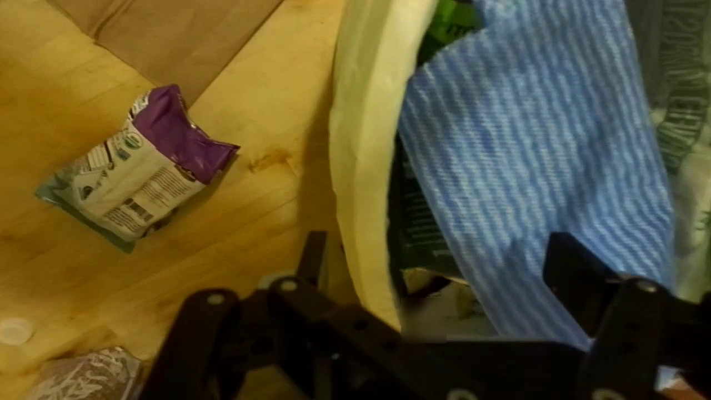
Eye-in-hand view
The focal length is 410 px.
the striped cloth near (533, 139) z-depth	18.1 centimeters.
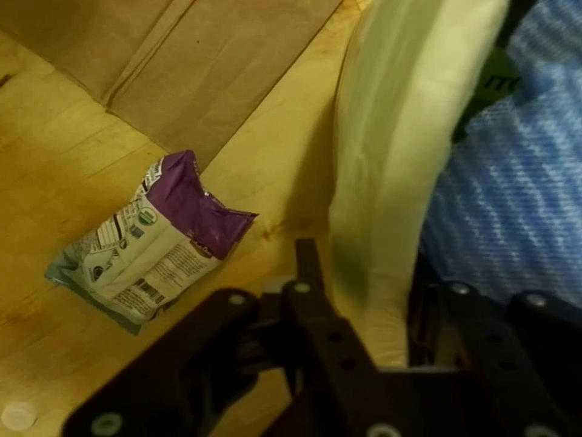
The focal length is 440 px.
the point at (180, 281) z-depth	31.0 centimeters.
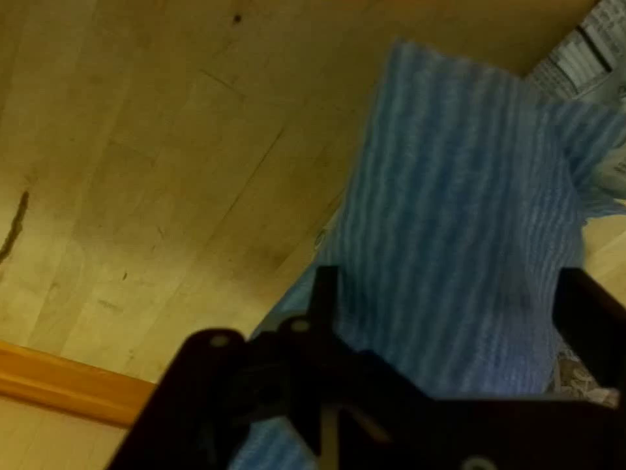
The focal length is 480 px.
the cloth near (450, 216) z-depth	15.4 centimeters.
